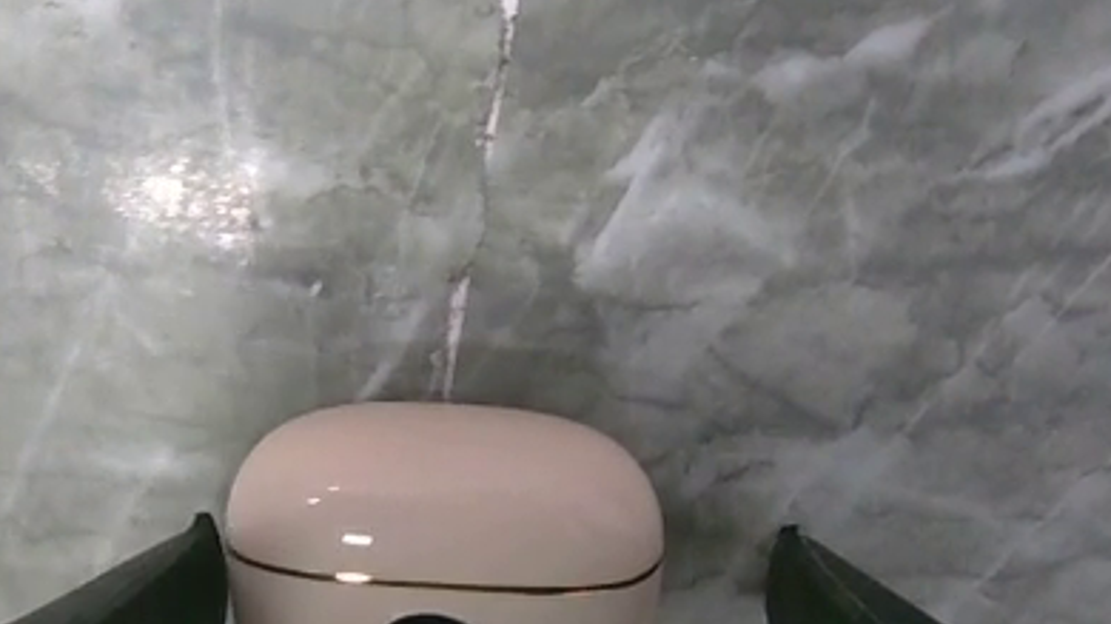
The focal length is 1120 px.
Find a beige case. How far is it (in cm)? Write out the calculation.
Position in the image: (442, 565)
Edge pixels: (232, 575), (659, 575)
Span in pixels = 659 − 232 = 427 px
True span ≈ 5.2 cm
Depth = focal length × true span ÷ span in pixels = 1120 × 5.2 ÷ 427 = 13.6 cm
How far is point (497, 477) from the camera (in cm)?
12.9
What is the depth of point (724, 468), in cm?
14.6
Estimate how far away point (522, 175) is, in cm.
13.1
